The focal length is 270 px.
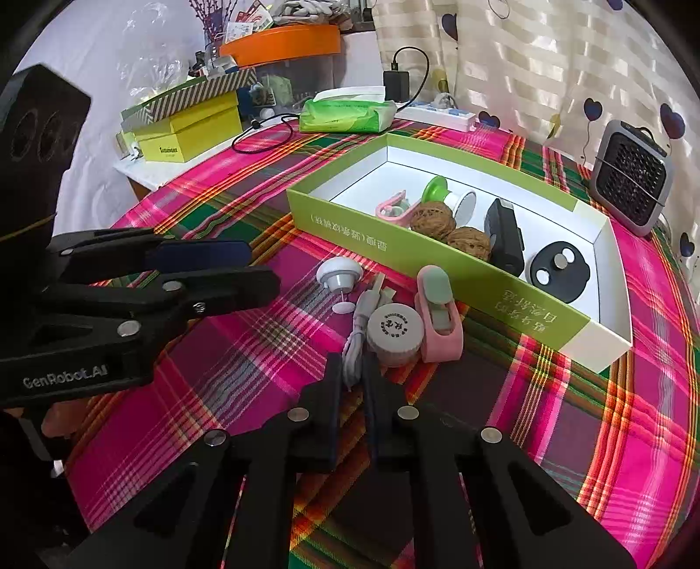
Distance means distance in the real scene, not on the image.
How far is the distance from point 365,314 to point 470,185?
7.57 inches

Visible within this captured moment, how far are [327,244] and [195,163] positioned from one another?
1.152 feet

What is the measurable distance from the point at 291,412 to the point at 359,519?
0.206 feet

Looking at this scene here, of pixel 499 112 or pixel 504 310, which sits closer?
pixel 504 310

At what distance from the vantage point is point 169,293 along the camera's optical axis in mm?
77

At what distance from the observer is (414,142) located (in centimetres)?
23.9

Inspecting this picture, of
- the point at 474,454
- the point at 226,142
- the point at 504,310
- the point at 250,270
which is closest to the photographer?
the point at 474,454

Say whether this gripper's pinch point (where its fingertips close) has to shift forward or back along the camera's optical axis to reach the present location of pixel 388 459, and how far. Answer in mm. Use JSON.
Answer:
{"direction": "back", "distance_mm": 63}

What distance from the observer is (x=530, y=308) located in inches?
4.69

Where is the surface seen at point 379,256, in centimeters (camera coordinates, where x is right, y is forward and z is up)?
(1.9, 16.9, 2.3)

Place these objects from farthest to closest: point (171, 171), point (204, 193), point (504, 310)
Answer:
point (171, 171) > point (204, 193) > point (504, 310)

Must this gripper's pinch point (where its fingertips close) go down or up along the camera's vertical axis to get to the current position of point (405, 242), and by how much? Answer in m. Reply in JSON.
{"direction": "up", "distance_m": 0.065}

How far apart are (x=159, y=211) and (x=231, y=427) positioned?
0.955ft

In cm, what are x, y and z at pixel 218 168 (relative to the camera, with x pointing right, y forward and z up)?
(-18.5, 32.1, 17.8)

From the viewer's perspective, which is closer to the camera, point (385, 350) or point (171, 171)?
point (385, 350)

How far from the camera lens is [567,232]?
0.188 metres

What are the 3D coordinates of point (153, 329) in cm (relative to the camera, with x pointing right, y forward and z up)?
(-6.0, 6.6, -1.1)

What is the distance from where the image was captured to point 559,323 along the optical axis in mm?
110

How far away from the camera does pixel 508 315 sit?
13.2cm

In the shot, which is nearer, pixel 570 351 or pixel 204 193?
pixel 570 351

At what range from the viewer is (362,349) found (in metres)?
0.124

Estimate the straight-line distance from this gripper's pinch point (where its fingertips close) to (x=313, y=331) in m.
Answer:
0.031

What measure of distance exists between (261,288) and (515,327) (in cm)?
13.8

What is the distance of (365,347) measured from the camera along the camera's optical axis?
4.91 inches

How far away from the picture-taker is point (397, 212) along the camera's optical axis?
0.187 m

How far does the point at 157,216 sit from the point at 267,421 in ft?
1.014

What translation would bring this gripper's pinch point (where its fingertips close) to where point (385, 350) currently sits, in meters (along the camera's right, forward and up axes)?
(0.015, -0.011, 0.011)
